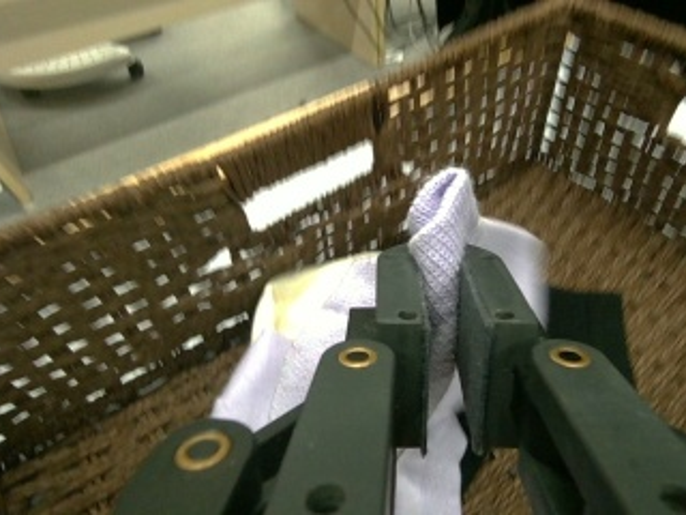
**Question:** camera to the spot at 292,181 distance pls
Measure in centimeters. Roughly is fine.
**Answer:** 23 cm, roughly.

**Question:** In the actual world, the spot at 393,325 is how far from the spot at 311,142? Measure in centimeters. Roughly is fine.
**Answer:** About 16 cm.

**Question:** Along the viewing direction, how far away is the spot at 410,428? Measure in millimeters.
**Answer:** The spot at 410,428 sits about 80 mm away.

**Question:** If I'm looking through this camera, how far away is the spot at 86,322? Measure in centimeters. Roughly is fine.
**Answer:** I'd estimate 21 cm.

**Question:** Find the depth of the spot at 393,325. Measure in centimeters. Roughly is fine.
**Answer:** Roughly 8 cm from the viewpoint.

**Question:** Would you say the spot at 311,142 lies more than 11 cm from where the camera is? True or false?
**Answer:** True.

